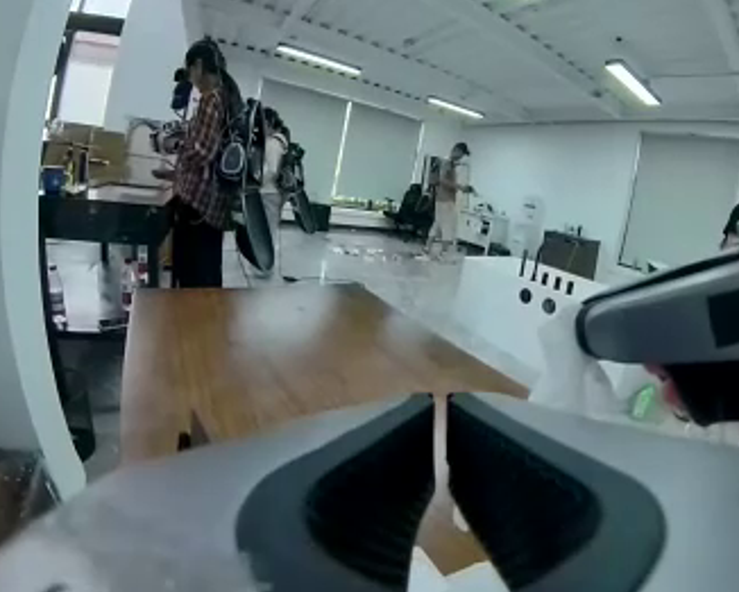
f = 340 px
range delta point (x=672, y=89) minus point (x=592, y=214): -1.6 m
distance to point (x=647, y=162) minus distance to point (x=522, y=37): 0.9 m
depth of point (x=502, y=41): 2.4 m
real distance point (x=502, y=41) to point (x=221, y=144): 2.7 m
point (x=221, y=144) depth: 1.4 m
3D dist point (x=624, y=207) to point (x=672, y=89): 1.7 m
